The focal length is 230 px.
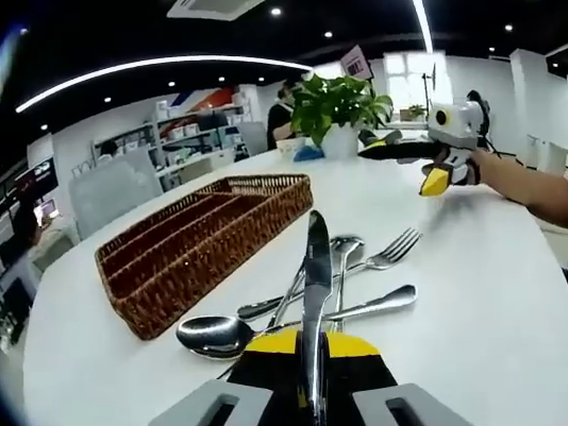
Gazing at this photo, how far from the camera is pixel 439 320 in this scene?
12.4 cm

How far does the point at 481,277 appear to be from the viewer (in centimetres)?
14.3

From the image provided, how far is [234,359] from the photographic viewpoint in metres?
0.145

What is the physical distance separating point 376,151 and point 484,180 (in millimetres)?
196

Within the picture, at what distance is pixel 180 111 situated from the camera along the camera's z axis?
4.511 m

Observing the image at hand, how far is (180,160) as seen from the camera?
3.152m

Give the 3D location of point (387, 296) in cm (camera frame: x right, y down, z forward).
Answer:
(8.3, 6.8, 15.9)

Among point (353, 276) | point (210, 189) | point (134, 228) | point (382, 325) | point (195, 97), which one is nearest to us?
point (382, 325)

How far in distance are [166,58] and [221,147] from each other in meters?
1.980

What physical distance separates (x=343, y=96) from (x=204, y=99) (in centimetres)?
530.8

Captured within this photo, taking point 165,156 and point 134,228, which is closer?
point 134,228

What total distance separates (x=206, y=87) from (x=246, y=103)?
1.122 meters

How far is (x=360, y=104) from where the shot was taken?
650 millimetres

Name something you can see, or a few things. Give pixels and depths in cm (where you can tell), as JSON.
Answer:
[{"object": "white table", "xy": [493, 295], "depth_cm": 11.9}, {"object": "wicker tray", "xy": [200, 243]}, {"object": "knife", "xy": [315, 265]}]

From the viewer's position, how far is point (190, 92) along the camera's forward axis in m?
4.554

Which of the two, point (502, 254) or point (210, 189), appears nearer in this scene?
point (502, 254)

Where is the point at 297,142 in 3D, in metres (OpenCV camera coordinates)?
(0.049, -0.286, 0.887)

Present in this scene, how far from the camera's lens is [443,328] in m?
0.115
